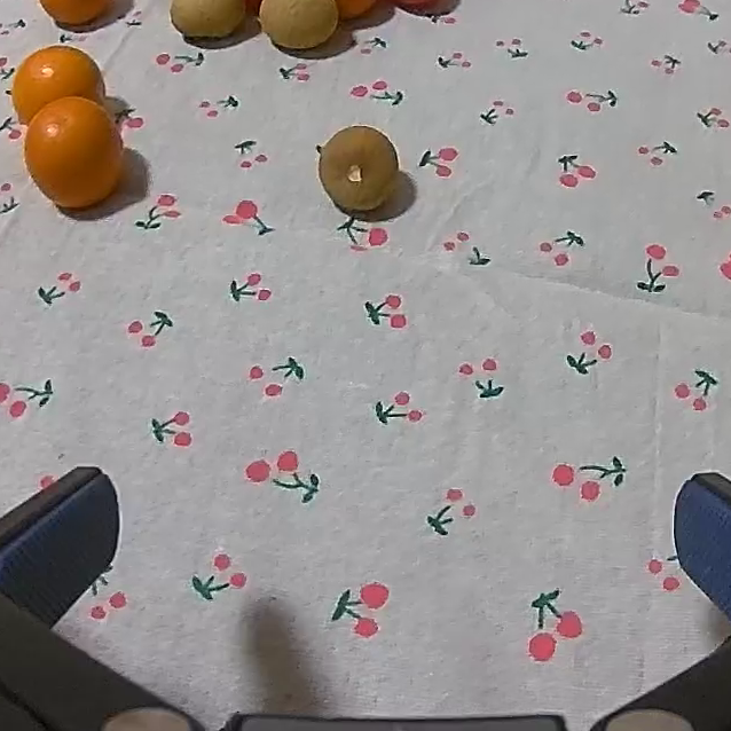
- width of the small brown fruit at (x=360, y=164) in scene: 2.5 cm
- the small brown fruit at (x=360, y=164) observed depth: 26.5 cm
